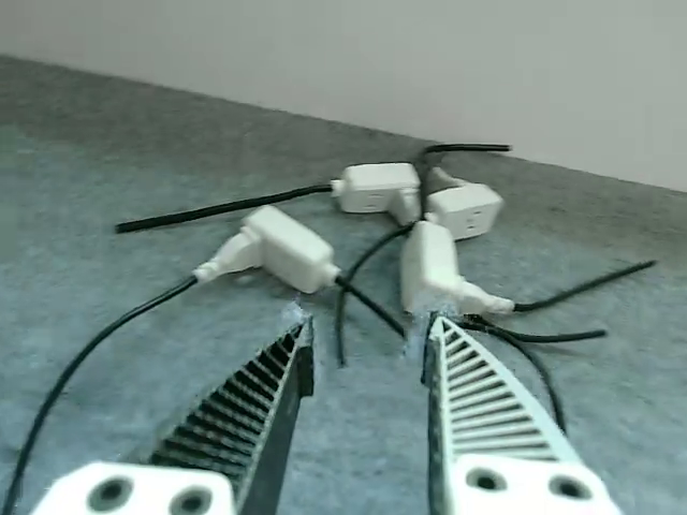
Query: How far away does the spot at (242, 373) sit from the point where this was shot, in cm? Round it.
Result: about 10 cm
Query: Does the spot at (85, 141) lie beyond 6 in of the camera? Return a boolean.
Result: true
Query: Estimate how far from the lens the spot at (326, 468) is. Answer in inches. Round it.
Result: about 8 in
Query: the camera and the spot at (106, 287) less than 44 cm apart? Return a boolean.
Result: true
